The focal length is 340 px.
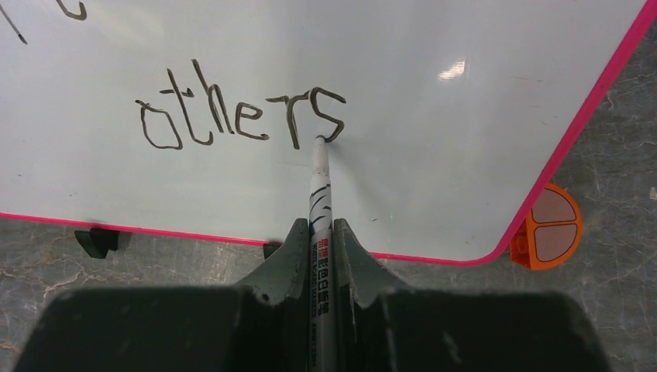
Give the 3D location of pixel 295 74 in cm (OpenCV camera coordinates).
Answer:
(-1.4, -5.2, 15.2)

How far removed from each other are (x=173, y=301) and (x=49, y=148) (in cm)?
24.6

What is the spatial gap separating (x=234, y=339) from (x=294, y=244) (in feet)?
0.251

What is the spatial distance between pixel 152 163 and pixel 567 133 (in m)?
0.229

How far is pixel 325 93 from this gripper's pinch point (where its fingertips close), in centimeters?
6.2

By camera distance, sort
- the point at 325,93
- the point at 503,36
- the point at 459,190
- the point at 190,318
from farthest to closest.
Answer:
the point at 459,190 > the point at 325,93 > the point at 503,36 > the point at 190,318

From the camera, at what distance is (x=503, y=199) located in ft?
0.623

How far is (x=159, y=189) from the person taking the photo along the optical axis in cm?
22.7

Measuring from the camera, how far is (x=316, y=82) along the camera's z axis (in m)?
0.154

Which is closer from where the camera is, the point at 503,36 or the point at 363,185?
the point at 503,36

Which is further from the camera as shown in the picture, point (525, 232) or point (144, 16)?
point (525, 232)

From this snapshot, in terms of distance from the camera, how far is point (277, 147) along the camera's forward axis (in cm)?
18.6

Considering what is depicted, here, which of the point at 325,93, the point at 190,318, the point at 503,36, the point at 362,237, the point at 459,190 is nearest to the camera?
the point at 190,318

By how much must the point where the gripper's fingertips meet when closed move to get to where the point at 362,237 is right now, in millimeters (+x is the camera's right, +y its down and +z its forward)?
(26, 18, 85)

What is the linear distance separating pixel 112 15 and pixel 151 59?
0.072ft

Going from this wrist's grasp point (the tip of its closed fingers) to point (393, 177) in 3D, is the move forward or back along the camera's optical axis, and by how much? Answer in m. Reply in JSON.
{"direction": "forward", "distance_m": 0.040}

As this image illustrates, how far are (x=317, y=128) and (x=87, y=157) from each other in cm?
15.6

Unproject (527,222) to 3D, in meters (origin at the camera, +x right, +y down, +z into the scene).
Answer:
(0.142, 0.025, 0.236)

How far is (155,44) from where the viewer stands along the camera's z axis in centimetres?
15.1

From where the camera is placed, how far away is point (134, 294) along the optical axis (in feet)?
0.107

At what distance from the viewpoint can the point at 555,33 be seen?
0.125m

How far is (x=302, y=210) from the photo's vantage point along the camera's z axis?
0.223 m

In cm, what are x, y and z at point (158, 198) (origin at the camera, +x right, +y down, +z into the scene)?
(-11.9, 0.8, 23.5)

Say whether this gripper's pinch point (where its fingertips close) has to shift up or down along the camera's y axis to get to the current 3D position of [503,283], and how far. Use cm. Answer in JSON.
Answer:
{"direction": "down", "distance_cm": 6.0}

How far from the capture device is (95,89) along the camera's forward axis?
17.4 centimetres

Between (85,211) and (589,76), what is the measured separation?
32.8 cm

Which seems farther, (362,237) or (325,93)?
(362,237)
